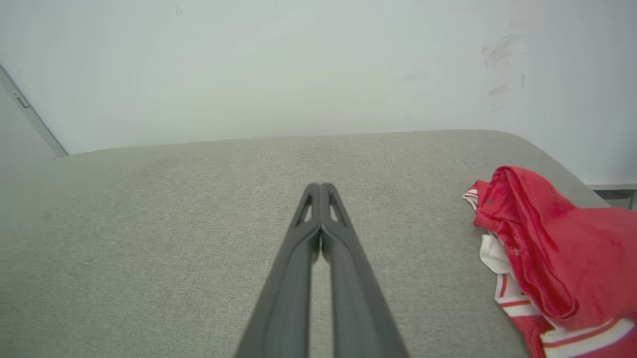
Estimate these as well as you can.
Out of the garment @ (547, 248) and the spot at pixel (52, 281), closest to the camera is the garment @ (547, 248).
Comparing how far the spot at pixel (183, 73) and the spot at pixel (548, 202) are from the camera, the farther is the spot at pixel (183, 73).
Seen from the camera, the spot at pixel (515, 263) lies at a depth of 21 centimeters.
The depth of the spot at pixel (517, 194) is 24 centimeters.
